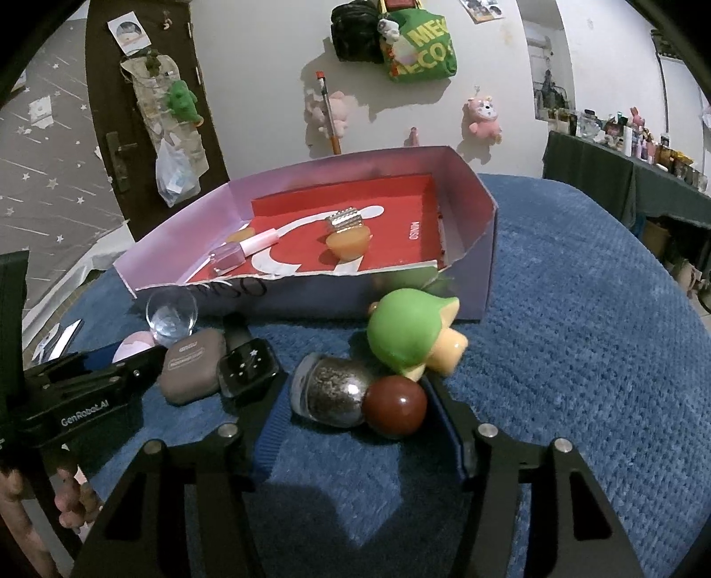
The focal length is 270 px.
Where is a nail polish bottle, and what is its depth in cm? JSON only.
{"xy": [228, 255], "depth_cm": 24.8}
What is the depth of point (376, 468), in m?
0.099
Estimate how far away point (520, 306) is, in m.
0.151
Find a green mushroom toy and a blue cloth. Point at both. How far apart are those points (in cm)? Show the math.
Green mushroom toy: pixel (411, 334), depth ~ 11.2 cm
Blue cloth: pixel (589, 348), depth ~ 11.3 cm
Gap in the image plane ~ 11.2 cm
Depth gap = 11.3 - 11.2 = 0.1 cm
Straight-line distance = sqrt(gap in the image plane**2 + depth gap**2) = sqrt(11.2**2 + 0.1**2) = 11.2 cm
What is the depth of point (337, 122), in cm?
106.0
